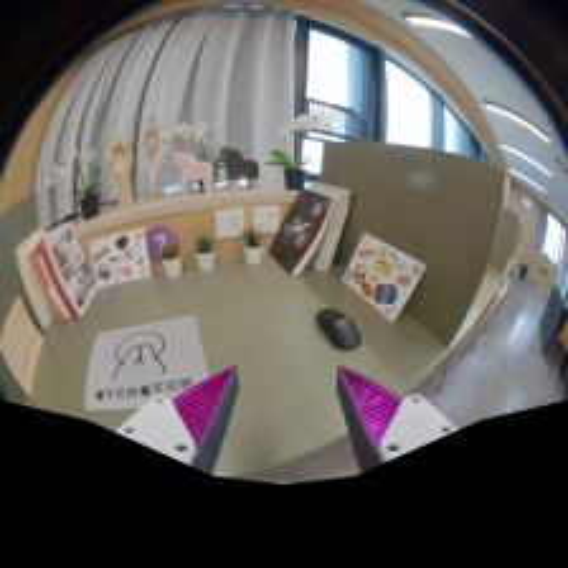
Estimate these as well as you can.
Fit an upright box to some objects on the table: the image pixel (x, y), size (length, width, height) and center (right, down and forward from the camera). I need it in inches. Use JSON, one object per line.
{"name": "black computer mouse", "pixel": [341, 330], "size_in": [3.9, 1.9, 1.5], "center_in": [4.0, 3.3, 16.2]}

